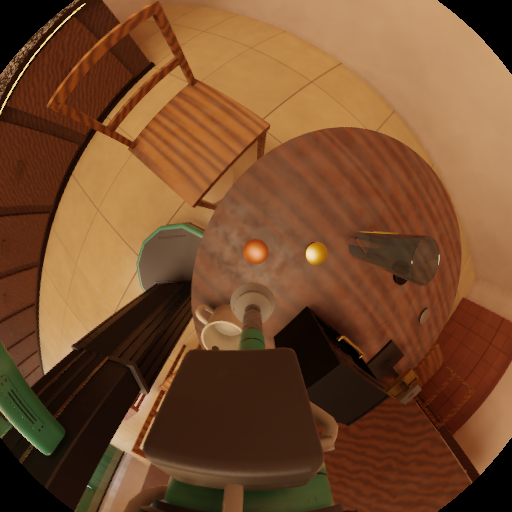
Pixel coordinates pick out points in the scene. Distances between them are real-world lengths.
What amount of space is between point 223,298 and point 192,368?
420 millimetres

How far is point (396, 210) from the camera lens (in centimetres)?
40.3

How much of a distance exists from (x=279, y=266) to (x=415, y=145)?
1.777m

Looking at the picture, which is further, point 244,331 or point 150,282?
point 150,282

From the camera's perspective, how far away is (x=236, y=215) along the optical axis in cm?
41.3

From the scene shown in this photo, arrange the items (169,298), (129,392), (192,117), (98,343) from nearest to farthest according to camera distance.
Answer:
(129,392) → (98,343) → (192,117) → (169,298)

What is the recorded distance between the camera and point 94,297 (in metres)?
1.268

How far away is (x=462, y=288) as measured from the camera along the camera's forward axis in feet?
4.241

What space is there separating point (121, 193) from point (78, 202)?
57.6 cm

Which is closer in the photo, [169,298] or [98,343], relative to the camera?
[98,343]

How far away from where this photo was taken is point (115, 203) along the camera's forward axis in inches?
44.24

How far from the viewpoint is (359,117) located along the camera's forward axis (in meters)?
1.012

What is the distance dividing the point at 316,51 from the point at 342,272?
6.210 feet

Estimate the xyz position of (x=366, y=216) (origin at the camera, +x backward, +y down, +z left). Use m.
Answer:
(-0.407, -0.098, -0.274)

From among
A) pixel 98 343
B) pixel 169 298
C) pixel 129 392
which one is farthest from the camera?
pixel 169 298

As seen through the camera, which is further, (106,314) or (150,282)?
(106,314)

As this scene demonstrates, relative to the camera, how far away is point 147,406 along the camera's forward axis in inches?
60.94

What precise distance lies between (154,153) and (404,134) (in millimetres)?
1837

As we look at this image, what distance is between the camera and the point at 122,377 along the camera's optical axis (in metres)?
0.293

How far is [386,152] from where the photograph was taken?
14.88 inches

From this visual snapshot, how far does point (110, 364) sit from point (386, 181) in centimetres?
85.5

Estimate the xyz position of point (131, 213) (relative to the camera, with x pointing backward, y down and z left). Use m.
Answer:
(-1.142, -0.308, 0.903)

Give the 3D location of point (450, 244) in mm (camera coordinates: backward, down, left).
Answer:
(-424, -42, -706)
